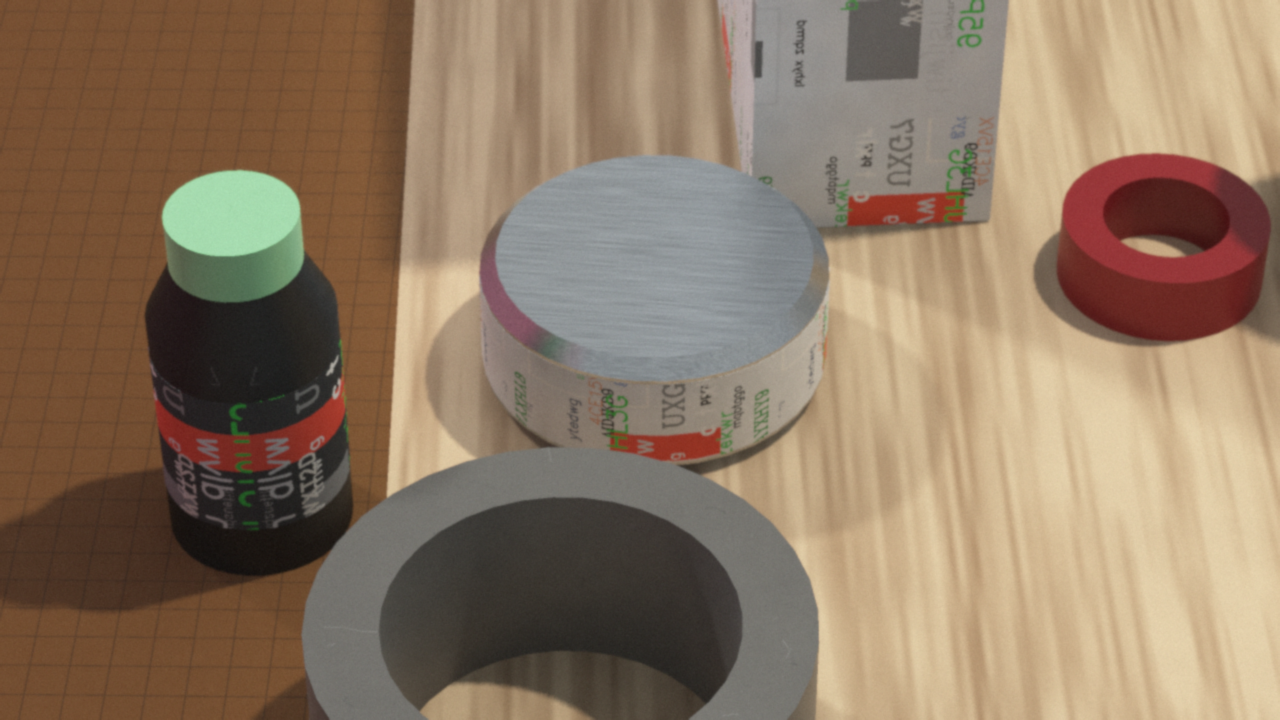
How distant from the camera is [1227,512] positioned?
0.799 meters

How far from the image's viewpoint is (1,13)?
0.953 metres

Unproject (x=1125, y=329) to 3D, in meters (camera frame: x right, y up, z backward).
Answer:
(0.122, 0.008, -0.846)

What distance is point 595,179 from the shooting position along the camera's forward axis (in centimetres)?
83.8

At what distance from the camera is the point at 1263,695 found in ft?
2.476

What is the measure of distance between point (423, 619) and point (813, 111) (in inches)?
7.50

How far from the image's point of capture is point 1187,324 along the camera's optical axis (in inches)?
33.16

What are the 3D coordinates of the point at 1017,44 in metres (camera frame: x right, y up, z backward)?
(0.105, 0.088, -0.941)

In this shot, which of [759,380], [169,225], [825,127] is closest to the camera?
[169,225]

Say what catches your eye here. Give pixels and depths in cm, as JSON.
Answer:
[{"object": "can", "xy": [654, 309], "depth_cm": 80.1}, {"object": "bottle", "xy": [248, 380], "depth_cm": 74.4}]

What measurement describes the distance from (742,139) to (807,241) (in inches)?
3.03

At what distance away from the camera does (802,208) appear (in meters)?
0.874

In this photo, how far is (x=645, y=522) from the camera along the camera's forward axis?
733mm

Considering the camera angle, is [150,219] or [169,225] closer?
[169,225]

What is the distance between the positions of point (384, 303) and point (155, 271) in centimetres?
6.1

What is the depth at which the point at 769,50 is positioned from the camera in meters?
0.840

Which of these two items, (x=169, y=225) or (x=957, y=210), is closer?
(x=169, y=225)

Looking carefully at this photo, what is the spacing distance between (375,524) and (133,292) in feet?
0.527
